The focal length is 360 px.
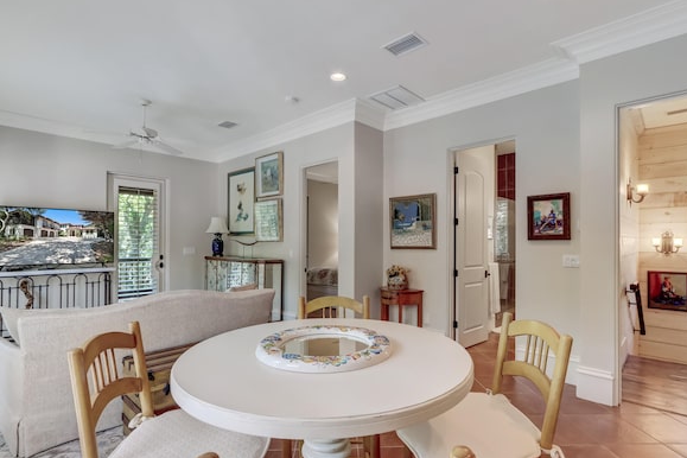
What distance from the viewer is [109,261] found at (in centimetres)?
534

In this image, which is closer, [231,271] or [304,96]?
[304,96]

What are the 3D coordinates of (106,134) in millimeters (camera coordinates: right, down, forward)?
(-3497, -1388, 5412)

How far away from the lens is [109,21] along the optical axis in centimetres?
272

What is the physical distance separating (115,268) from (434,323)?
4649 mm

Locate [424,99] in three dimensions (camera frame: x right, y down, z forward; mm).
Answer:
(913, -1459, 4055)

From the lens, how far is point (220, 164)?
6.65m

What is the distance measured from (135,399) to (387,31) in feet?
10.2

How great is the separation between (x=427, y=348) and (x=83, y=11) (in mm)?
3174

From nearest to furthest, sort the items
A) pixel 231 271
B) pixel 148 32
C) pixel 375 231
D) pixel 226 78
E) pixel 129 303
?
pixel 129 303 → pixel 148 32 → pixel 226 78 → pixel 375 231 → pixel 231 271

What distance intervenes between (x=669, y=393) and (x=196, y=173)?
6.80m

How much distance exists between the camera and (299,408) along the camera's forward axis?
0.98m

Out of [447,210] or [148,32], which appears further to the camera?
[447,210]

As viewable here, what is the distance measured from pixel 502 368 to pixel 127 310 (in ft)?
7.28

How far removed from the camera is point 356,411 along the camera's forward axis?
3.15ft

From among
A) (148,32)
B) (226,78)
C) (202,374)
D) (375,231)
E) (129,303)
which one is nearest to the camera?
(202,374)

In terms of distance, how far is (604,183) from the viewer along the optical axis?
2763 mm

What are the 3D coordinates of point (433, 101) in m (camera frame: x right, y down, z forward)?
(1.03, -1.45, 4.09)

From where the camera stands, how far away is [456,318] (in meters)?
4.07

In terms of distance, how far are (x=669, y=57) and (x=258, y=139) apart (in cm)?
482

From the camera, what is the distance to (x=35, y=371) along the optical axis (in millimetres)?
2078

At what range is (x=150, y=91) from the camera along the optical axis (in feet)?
13.0
